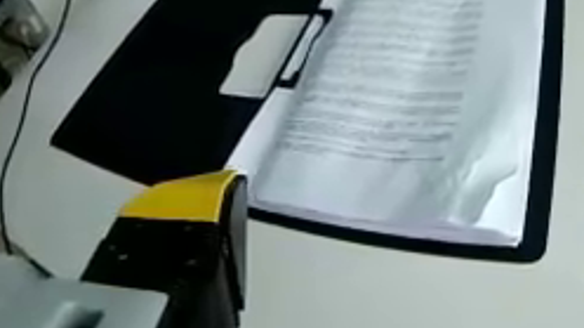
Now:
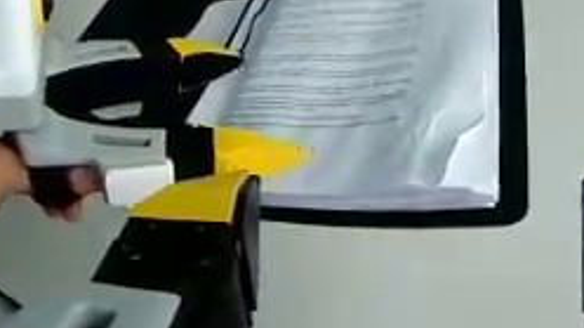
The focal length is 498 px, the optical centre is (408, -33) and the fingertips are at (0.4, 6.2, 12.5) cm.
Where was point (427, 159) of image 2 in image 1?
[466, 201]
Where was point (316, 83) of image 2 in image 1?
[369, 116]
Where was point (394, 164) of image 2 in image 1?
[436, 201]
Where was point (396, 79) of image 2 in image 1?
[444, 121]
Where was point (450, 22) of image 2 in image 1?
[497, 72]
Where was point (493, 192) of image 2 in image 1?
[518, 234]
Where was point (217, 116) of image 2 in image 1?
[273, 135]
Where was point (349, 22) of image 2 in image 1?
[403, 59]
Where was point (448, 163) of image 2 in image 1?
[484, 208]
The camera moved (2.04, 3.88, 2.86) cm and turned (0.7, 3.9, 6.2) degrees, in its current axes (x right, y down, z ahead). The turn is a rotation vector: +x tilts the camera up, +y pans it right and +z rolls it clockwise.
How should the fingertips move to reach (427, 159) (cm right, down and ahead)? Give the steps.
Same point in image 1: (466, 201)
Lens distortion: too large to triangulate
Depth ≈ 24.0 cm
Right of the camera ≈ 1.0 cm
Down from the camera ≈ 9.7 cm
Offset = (right, down, depth) - fingertips = (1.0, 9.7, 24.0) - (0.4, 6.2, 12.5) = (0.6, 3.5, 11.5) cm
Between the fingers? no
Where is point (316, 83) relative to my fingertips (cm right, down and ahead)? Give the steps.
Same point in image 1: (369, 116)
Lens distortion: small
Without the rotation = (369, 116) rotated by (-0.7, -3.9, -6.2) degrees = (351, 129)
Parallax in y = 129 - 83 = 46 px
Pixels from centre = 129 - (-33) = 162 px
Depth = (focal length × move down - pixels from centre × move ahead) / parallax = (498 × 3.88 - 162 × 2.86) / 46 = (1932.24 - 463.32) / 46 = 1468.92 / 46 = 31.9 cm
Right of the camera ≈ -6.1 cm
Down from the camera ≈ 7.7 cm
Offset = (right, down, depth) - fingertips = (-6.1, 7.7, 31.9) - (0.4, 6.2, 12.5) = (-6.5, 1.5, 19.4) cm
Between the fingers? no
